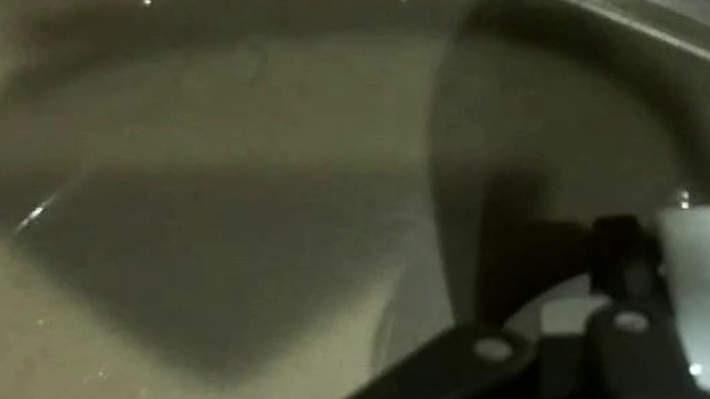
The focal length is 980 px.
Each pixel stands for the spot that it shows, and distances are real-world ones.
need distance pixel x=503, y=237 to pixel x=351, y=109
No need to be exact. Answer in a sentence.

I'd say 4 centimetres.

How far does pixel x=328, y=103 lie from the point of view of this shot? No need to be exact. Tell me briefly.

20 centimetres or so.

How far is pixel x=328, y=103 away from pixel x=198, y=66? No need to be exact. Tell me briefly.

Around 3 centimetres, point to point.

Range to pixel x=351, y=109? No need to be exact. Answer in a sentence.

Its depth is about 20 centimetres.

